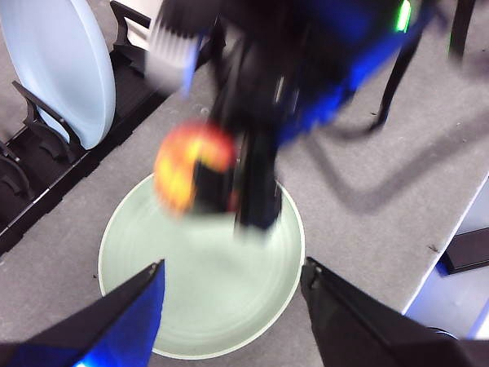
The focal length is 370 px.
Input: In gripper coordinates, how is the green plate seen at 204,302 offset from the fingertips? (in millimeters)
Output: left by 28 millimetres; down by 142 millimetres; forward by 175 millimetres
Input: With depth held fixed, what translation aligns the gripper with the blue plate seen at 57,65? (in millimeters)
Output: left by 200 millimetres; up by 63 millimetres
Input: Distance of the blue plate seen at 57,65 from the lens? (in millimeters)
Output: 422 millimetres
Input: Relative to my fingertips, how far to the side is the blurred apple seen at 187,163? (in millimeters)
Output: left by 27 millimetres
Input: Tell me how far into the scene the blurred apple seen at 187,163 sits, measured from the camera. (in millimeters)
Output: 214 millimetres
Input: Left or right: where is the rack seen at 16,187 relative to the jaws?
Output: left
